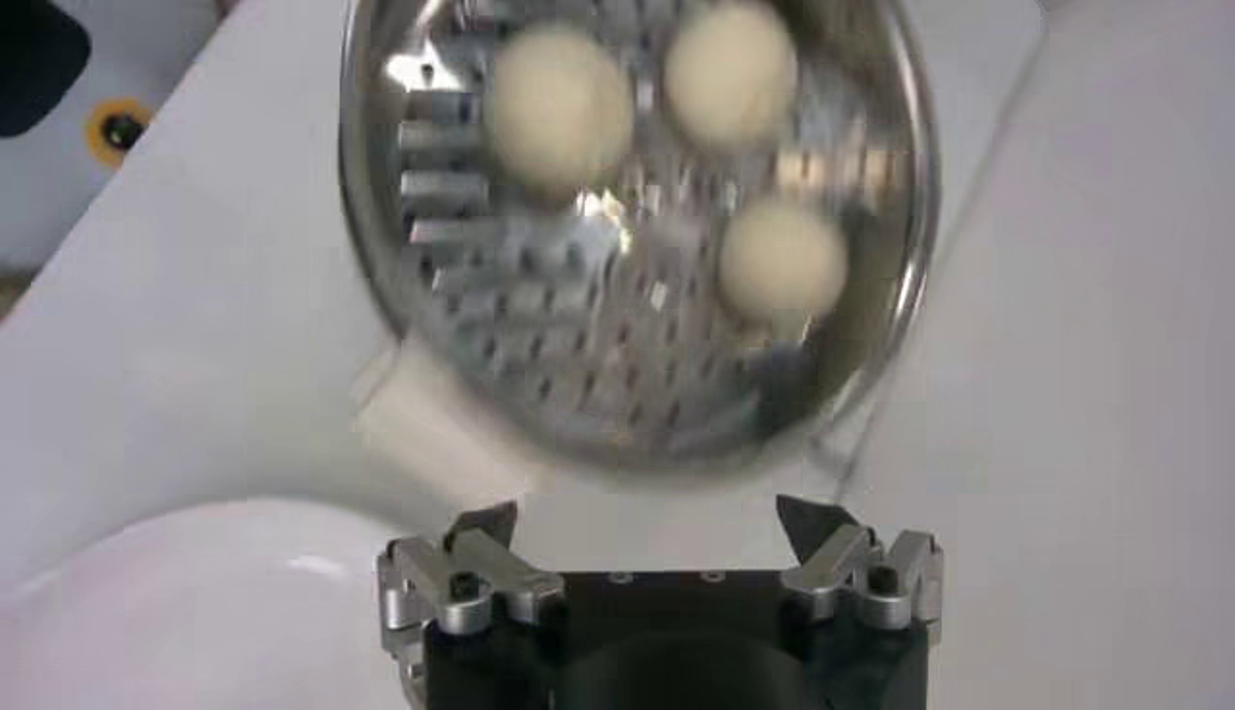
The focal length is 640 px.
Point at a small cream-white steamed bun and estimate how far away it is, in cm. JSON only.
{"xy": [560, 105], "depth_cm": 28.4}
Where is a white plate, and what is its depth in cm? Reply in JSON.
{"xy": [213, 612], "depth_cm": 39.4}
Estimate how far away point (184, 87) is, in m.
0.394
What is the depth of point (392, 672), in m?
0.436
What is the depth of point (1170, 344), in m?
0.441
